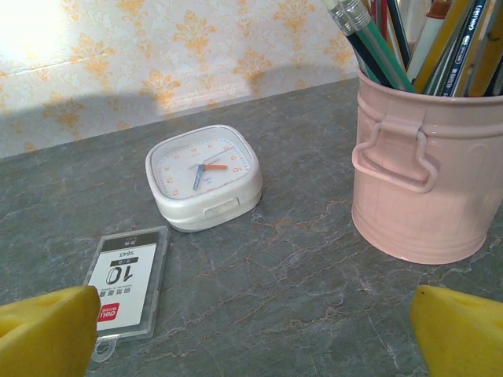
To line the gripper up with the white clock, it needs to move 44 mm to the left.
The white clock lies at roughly 260 mm from the camera.
